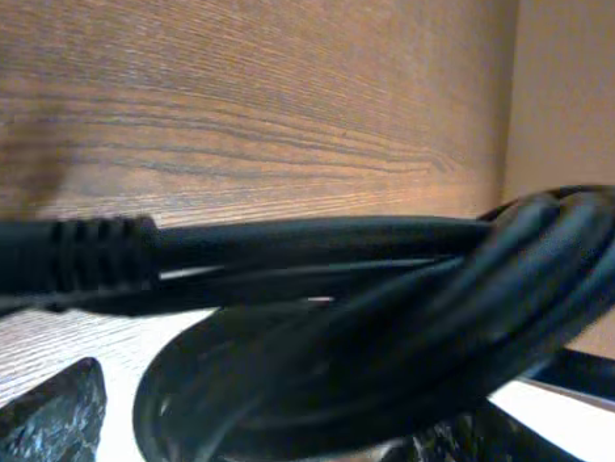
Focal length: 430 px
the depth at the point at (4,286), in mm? It's 69 mm away.
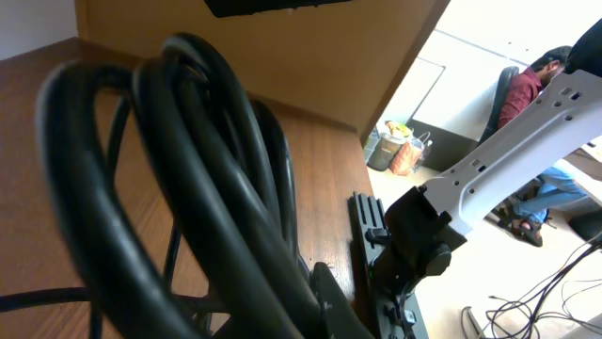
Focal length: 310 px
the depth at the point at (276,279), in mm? It's 71 mm away.
